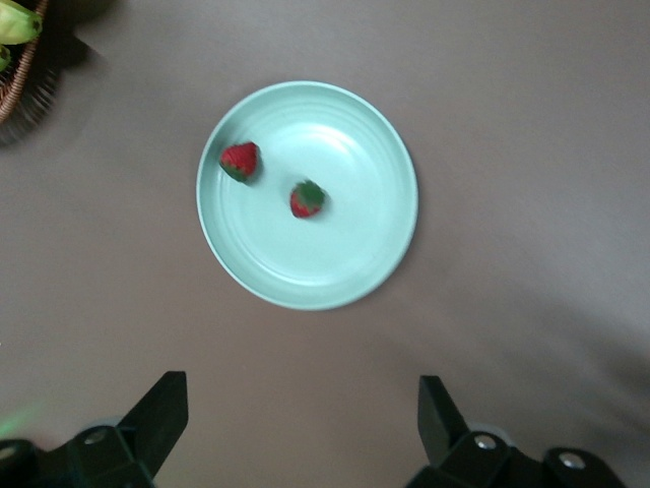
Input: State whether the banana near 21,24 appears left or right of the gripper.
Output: Left.
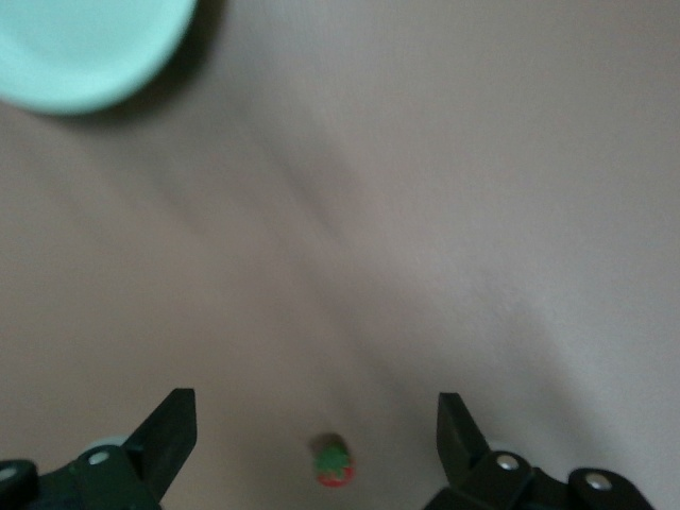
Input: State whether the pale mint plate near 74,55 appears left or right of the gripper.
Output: Left.
